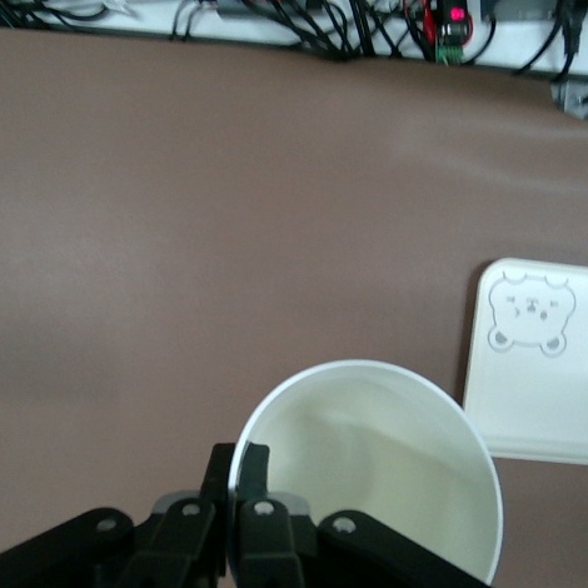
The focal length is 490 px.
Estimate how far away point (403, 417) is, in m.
0.18
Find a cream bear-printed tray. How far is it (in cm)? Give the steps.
Pixel: (567, 382)
Opposite edges: (562, 461), (579, 266)
Span in pixels = sqrt((579 - 562)^2 + (461 - 266)^2) = 196 px
Physical span ≈ 22.4 cm
Distance from the camera = focal length * physical span / span in pixels = 490 * 22.4 / 196 = 56.0 cm
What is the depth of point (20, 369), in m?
0.52
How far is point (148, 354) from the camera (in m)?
0.53
